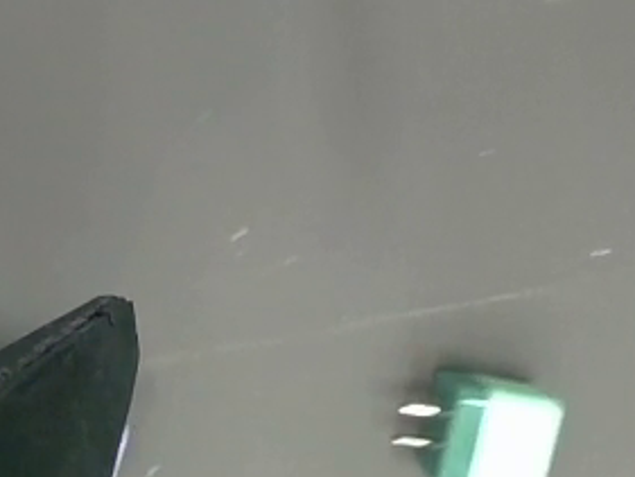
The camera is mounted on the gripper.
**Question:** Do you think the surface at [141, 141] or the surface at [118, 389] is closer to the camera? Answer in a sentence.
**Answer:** The surface at [118, 389] sits closer.

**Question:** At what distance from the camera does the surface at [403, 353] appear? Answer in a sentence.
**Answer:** It's roughly 13.6 inches from the lens.

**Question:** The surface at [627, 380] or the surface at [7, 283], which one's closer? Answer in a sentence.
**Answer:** I'd say the surface at [7, 283].

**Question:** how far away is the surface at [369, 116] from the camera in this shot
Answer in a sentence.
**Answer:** The surface at [369, 116] sits about 13.0 inches away.

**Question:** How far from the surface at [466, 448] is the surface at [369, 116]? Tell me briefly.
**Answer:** roughly 5.1 inches

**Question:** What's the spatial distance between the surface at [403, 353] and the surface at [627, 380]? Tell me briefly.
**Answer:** ~4.0 inches

